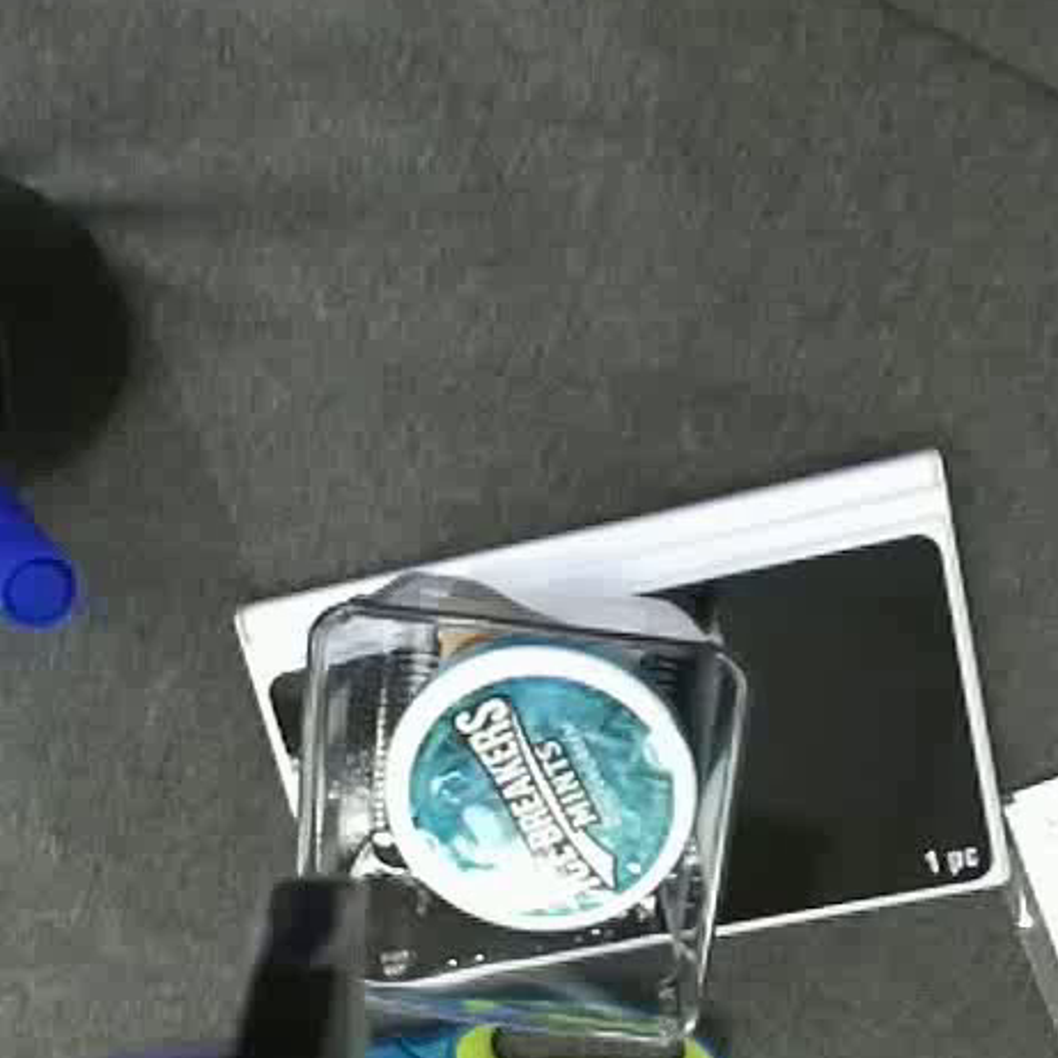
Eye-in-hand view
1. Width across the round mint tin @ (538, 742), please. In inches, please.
Around 3.0 inches
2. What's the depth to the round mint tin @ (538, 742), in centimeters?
Around 40.5 centimeters
